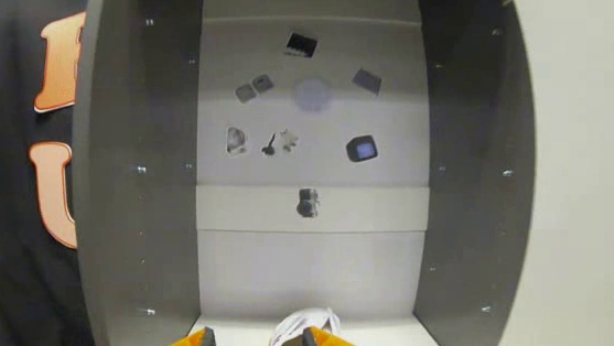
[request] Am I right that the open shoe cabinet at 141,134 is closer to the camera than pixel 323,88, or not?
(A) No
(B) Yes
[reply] (B) Yes
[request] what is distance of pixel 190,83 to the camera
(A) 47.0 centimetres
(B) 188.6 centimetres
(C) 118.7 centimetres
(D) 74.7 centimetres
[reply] (A) 47.0 centimetres
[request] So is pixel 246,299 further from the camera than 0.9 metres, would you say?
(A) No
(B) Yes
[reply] (A) No
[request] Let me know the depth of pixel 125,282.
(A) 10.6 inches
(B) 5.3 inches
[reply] (A) 10.6 inches
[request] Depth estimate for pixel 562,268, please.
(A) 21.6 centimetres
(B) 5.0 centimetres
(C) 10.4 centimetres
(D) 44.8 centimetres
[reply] (A) 21.6 centimetres
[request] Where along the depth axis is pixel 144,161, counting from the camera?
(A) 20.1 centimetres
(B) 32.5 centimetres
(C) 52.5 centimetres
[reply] (B) 32.5 centimetres
